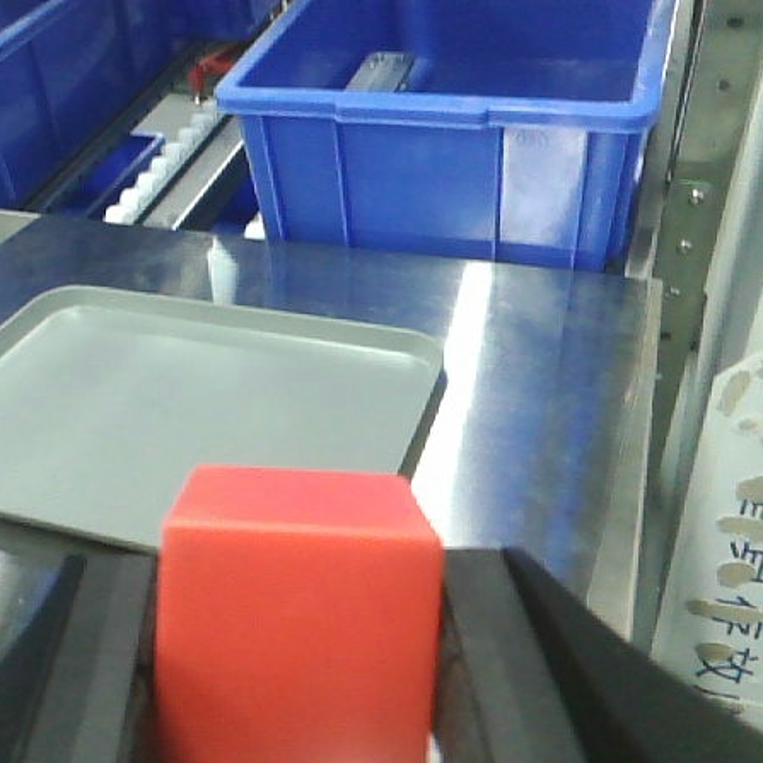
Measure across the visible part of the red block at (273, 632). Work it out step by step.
Physical span ≈ 3.4 cm
Edges: (158, 627), (435, 641)
Span in pixels = √((435 - 158)² + (641 - 627)²) = 277 px
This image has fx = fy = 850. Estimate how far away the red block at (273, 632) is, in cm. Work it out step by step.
Distance from the camera = focal length · physical span / span in pixels = 850 · 3.4 / 277 = 10.4 cm
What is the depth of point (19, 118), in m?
0.910
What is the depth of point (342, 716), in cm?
10.4
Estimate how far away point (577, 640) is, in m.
0.092
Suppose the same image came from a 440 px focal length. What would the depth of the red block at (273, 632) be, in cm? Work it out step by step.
Distance from the camera = focal length · physical span / span in pixels = 440 · 3.4 / 277 = 5.4 cm
